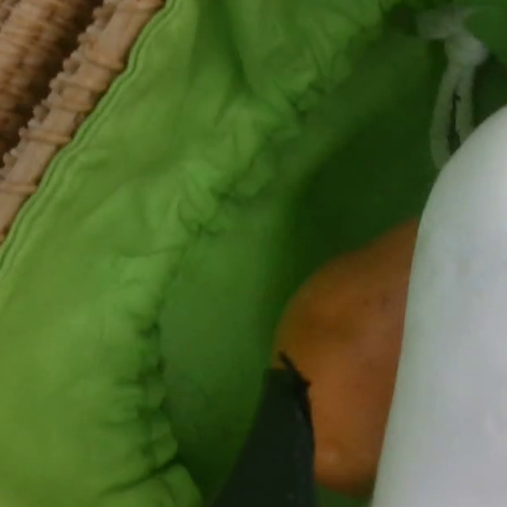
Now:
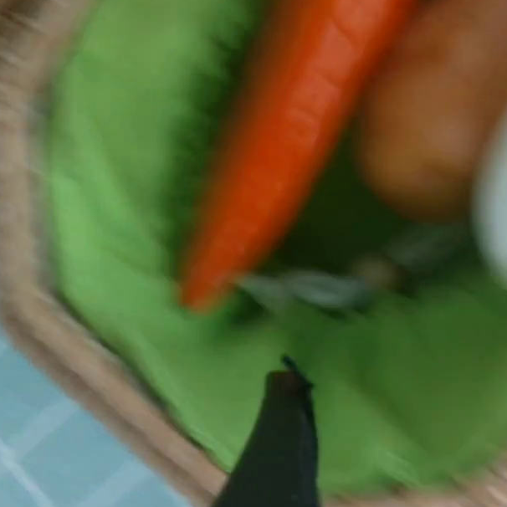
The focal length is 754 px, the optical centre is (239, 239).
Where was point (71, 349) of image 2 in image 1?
out of view
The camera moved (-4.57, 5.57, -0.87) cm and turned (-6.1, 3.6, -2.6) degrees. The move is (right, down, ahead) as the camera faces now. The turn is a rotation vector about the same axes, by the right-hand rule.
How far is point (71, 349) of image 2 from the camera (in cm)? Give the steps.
Same point in image 1: out of view, so can't triangulate
Estimated depth: about 18.2 cm
